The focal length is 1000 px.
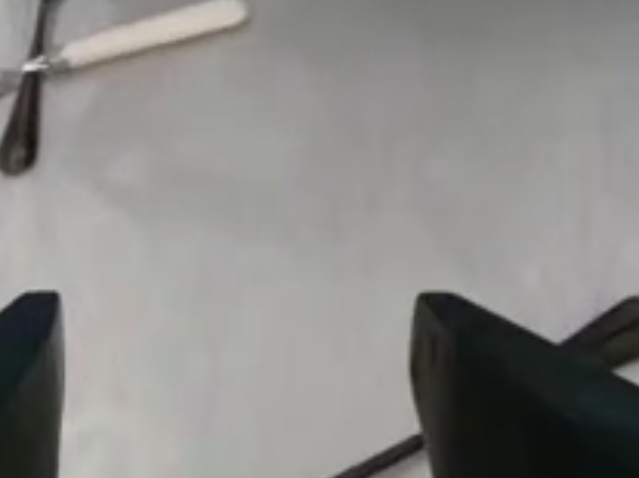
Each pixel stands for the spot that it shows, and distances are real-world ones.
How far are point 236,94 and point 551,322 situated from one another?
163 mm

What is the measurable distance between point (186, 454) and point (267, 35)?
206 mm

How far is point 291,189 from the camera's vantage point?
0.400 m

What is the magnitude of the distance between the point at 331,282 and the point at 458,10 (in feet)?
0.513

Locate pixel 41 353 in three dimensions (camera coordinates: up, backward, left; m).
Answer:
(-0.010, -0.089, 0.025)

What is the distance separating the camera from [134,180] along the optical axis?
1.332 ft

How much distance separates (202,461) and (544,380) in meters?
0.258

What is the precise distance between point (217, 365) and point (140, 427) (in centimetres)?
3.4

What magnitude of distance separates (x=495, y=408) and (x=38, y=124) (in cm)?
37.0

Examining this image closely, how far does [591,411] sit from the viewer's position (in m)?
0.082

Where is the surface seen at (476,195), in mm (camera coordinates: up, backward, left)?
(17, -395, -57)

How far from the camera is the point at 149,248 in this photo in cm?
38.4

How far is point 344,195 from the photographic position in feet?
1.304

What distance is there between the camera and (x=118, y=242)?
1.270ft

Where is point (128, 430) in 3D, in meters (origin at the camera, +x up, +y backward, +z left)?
(-0.065, -0.338, 0.066)

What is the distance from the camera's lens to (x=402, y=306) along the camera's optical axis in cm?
36.6

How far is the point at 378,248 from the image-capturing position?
15.00 inches

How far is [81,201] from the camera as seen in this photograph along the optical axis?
40.0 centimetres
